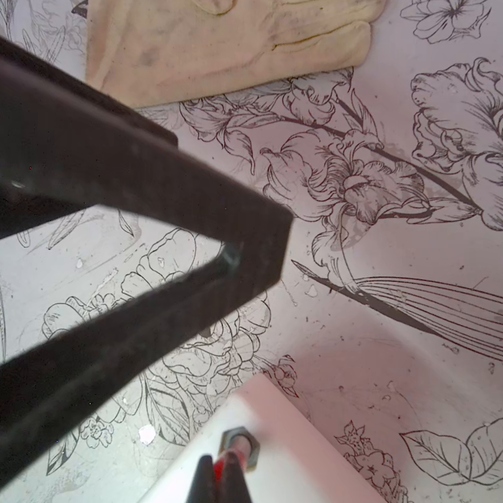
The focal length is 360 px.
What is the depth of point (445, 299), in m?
0.22
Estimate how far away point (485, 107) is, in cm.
24.1
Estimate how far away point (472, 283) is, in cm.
22.3
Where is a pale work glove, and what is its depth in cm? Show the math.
Position in the image: (195, 26)
Edges: (88, 33), (370, 33)
Apparent span = 370 − 88 = 282 px
Real span ≈ 22.1 cm
Depth = focal length × real span ÷ apparent span = 360 × 22.1 ÷ 282 = 28.2 cm
